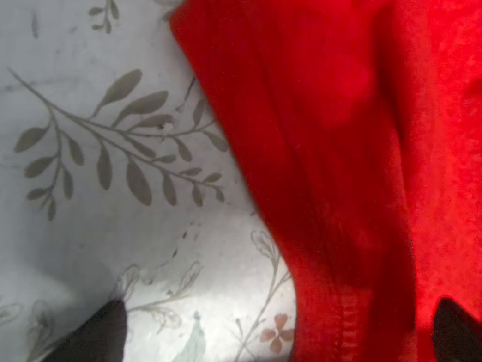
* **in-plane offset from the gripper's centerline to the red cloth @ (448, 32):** 0.070 metres right, then 0.068 metres up.
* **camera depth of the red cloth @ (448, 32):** 0.125 metres.
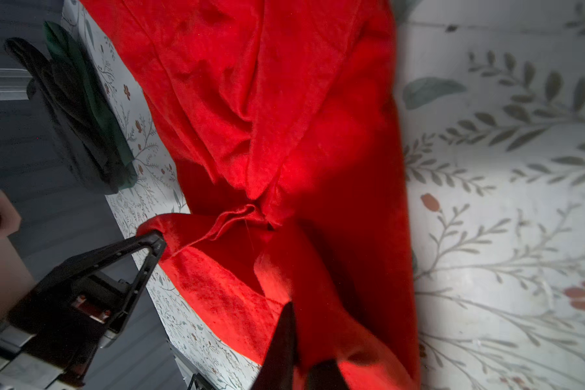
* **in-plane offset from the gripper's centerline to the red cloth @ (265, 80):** 0.017 metres left, then 0.084 metres up.
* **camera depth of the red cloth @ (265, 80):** 0.110 metres.
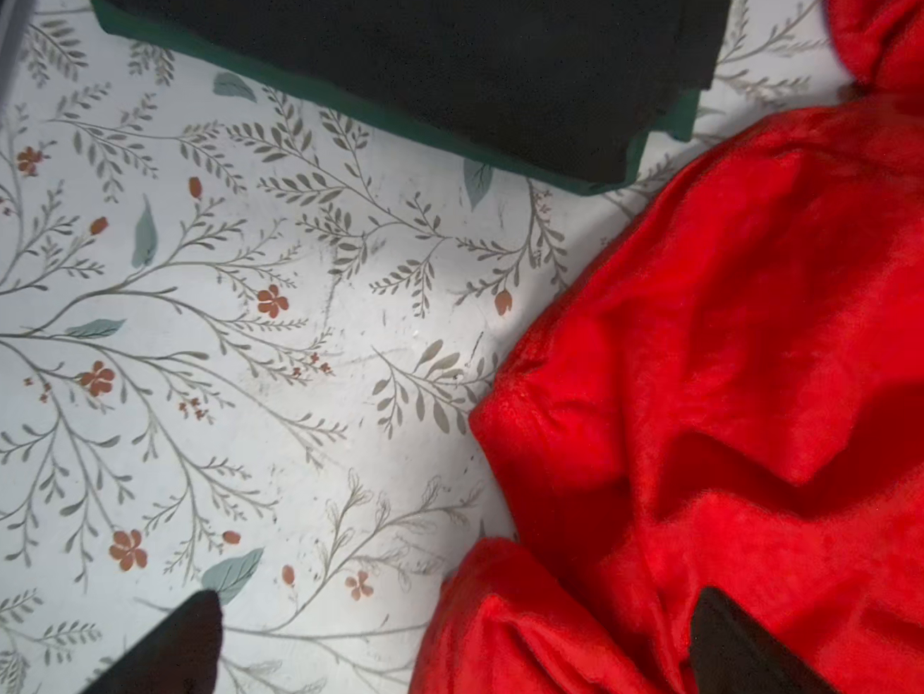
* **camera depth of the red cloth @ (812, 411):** 0.182 metres.
